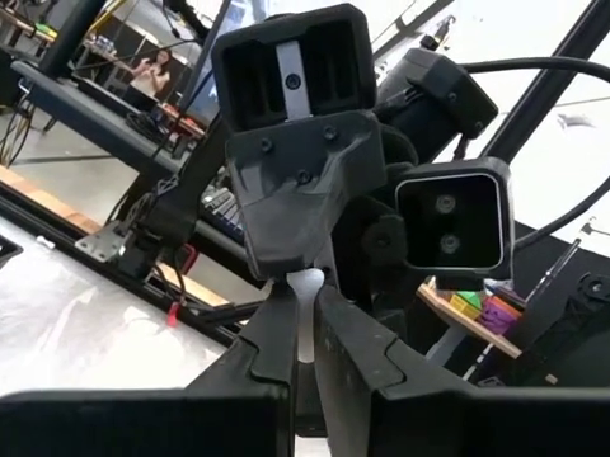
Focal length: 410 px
Is it pixel column 224, row 76 or pixel column 543, row 20 that's closer to the camera?
Pixel column 224, row 76.
Could you work out the distance between pixel column 479, row 272 and pixel column 562, row 178?
Approx. 3944 millimeters.
Pixel column 249, row 150 closer than 210 millimeters to the lens?
Yep.
i need the depth for pixel column 479, row 272
Approx. 188 millimeters.
From the camera, how far is pixel column 547, row 131?
Approx. 3864 millimeters.
